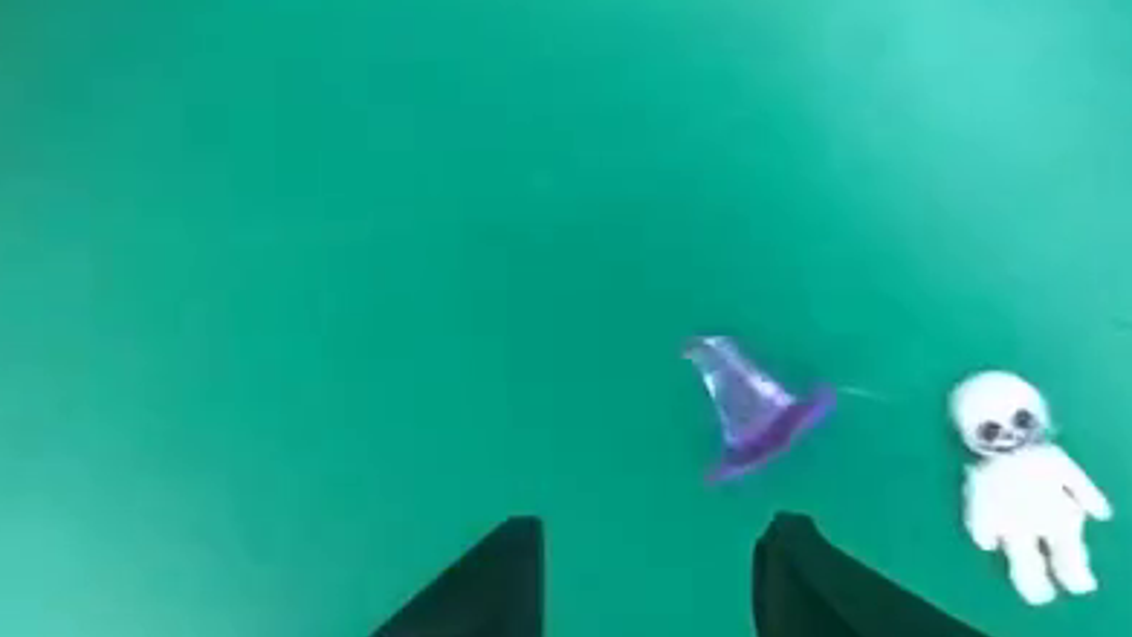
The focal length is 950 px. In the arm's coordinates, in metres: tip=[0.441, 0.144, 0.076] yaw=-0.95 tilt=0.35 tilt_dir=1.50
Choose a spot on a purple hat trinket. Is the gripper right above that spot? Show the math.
Purple hat trinket: at (745, 409)
Spot straight below the gripper: (711, 465)
Error right in the picture ≈ 0.006 m
Error up in the picture ≈ 0.010 m
Picture right, in the arm's axes = (cos(yaw), sin(yaw)) = (cos(-0.95), sin(-0.95)) = (0.582, -0.813)
Picture up, in the arm's axes = (-sin(yaw), cos(yaw)) = (0.813, 0.582)
Move = error right * picture right + error up * picture up = 0.006 * (0.582, -0.813) + 0.010 * (0.813, 0.582) = (0.012, 0.001) m
Goal = tip + move = (0.441, 0.144) + (0.012, 0.001) = (0.453, 0.145) m
Distance to move = sqrt(0.012^2 + 0.001^2) = 0.012 m
Lined up (within 0.02 m)? 0.012 < 0.02, so yes
